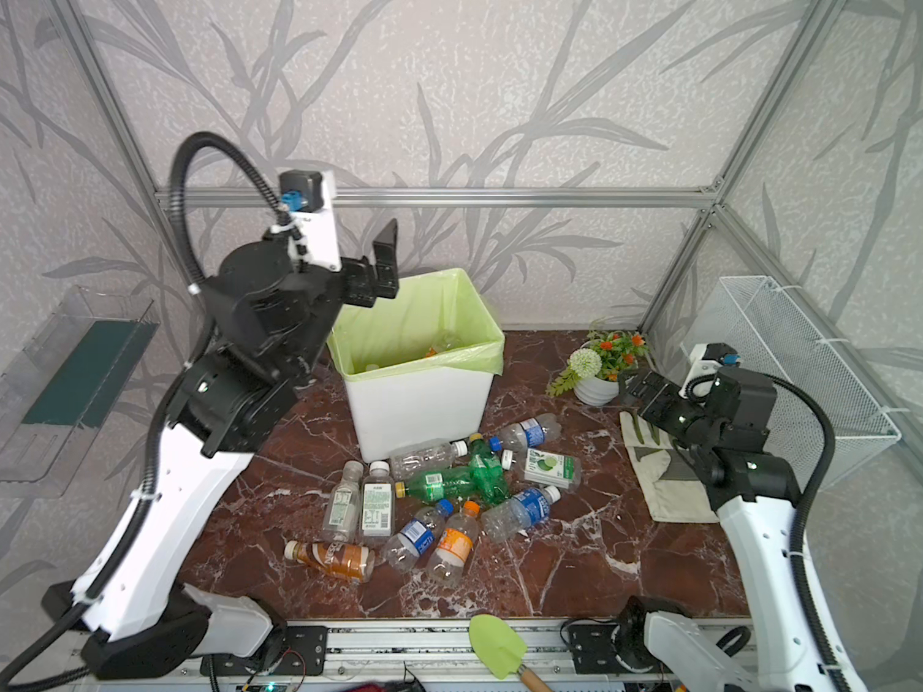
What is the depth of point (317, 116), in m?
0.87
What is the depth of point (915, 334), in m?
0.61
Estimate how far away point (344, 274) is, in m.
0.45
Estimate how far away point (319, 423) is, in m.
1.05
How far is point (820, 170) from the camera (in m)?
0.76
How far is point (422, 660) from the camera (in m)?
0.74
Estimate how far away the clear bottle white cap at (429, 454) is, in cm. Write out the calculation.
Endpoints: (390, 466), (468, 442)
Actual size ≈ 17.5 cm
Apparent size = √((468 − 390)² + (466 − 442)²) = 82 px
Focal length ≈ 450 px
Distance from the camera = focal length × actual size / apparent size = 450 × 17.5 / 82 = 96.0 cm
